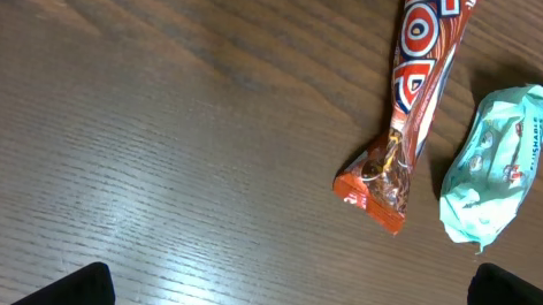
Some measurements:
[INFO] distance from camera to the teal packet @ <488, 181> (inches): 9.6
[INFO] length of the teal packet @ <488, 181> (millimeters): 113
